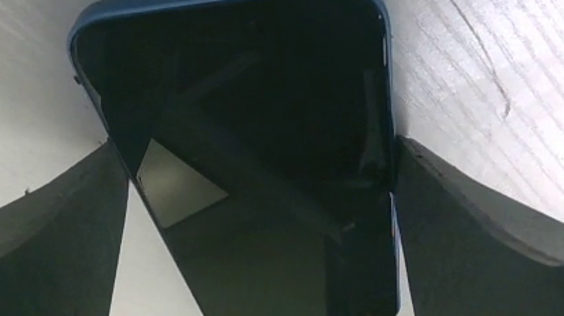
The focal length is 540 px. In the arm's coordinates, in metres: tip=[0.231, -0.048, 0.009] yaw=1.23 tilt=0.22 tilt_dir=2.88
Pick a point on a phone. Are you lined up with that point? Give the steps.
Phone: at (238, 91)
Spot straight below the gripper: (260, 149)
Error right in the image ≈ -0.004 m
Error up in the image ≈ 0.027 m
Image right, in the arm's axes = (cos(yaw), sin(yaw)) = (cos(1.23), sin(1.23)) = (0.334, 0.942)
Image up, in the arm's axes = (-sin(yaw), cos(yaw)) = (-0.942, 0.334)
Move = error right * image right + error up * image up = -0.004 * (0.334, 0.942) + 0.027 * (-0.942, 0.334) = (-0.027, 0.005) m
New position = tip + move = (0.231, -0.048) + (-0.027, 0.005) = (0.204, -0.043) m
Length of the move = sqrt((-0.027)^2 + 0.005^2) = 0.027 m
Lined up (within 0.02 m)? 0.027 >= 0.02, so no
